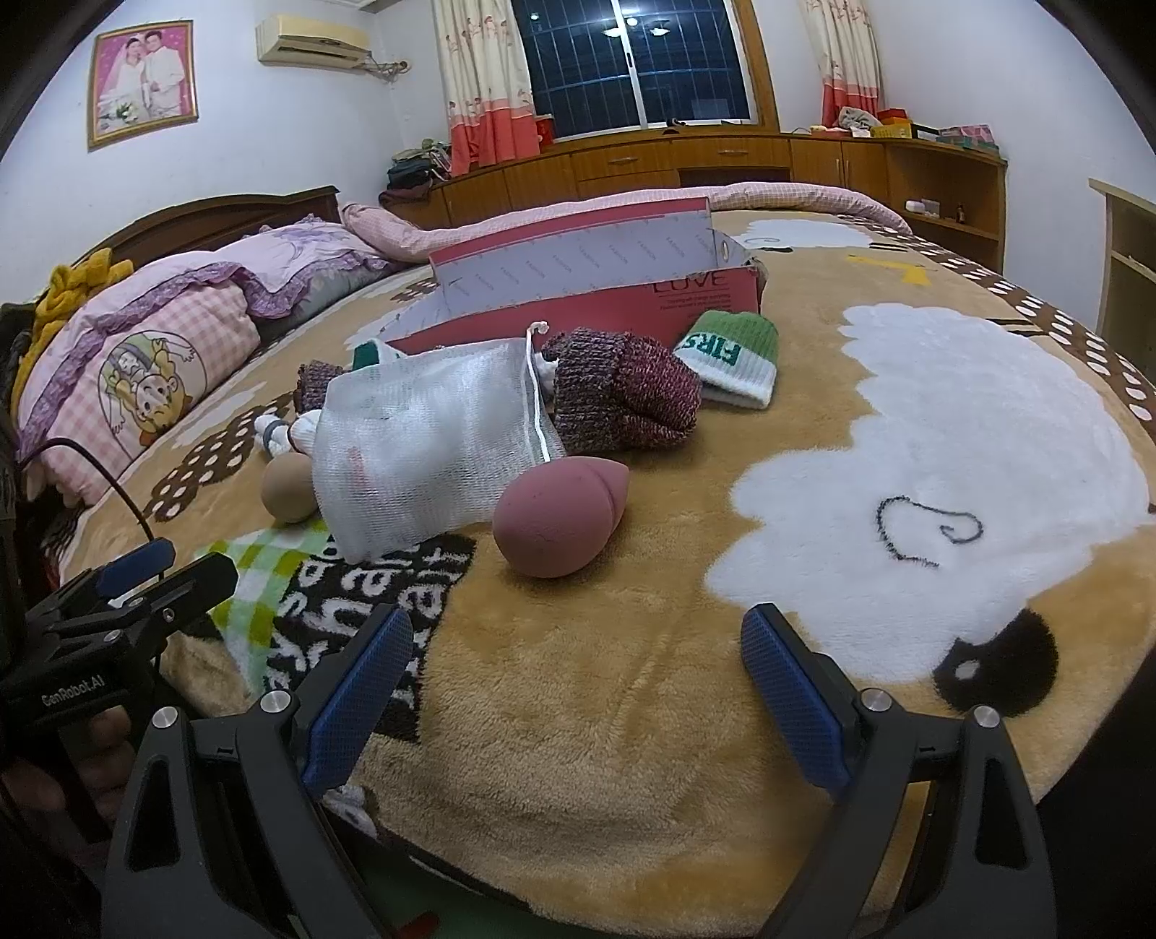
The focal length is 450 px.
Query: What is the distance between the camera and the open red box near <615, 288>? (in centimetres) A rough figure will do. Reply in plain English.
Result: From the viewpoint of this photo, the open red box near <615, 288> is 24 cm away.
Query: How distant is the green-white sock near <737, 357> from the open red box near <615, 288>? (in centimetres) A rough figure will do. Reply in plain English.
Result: Straight-line distance, the open red box near <615, 288> to the green-white sock near <737, 357>: 8 cm.
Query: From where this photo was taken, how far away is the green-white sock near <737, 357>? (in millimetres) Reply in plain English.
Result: In camera coordinates, the green-white sock near <737, 357> has a depth of 203 mm.
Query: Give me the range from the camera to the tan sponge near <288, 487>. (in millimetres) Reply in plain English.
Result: The tan sponge near <288, 487> sits 201 mm from the camera.
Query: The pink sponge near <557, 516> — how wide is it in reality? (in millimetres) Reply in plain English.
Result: The pink sponge near <557, 516> is approximately 43 mm in width.
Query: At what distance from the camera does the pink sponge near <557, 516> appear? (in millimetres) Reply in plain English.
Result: The camera is separated from the pink sponge near <557, 516> by 141 mm.
